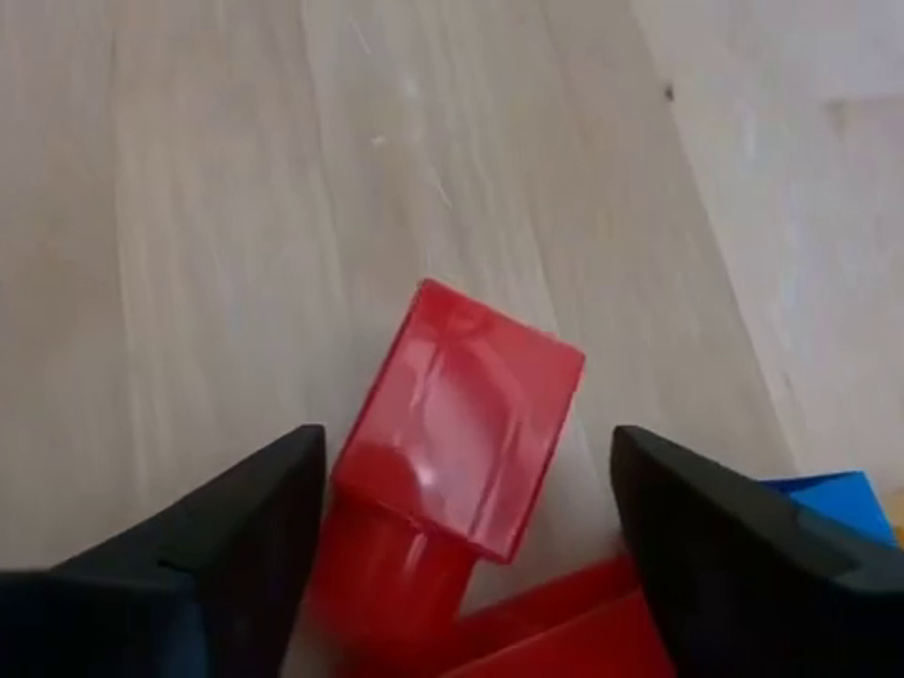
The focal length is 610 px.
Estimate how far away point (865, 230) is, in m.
0.153
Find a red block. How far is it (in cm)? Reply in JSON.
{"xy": [437, 473], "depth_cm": 8.8}
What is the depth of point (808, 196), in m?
0.153
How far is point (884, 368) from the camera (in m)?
0.142
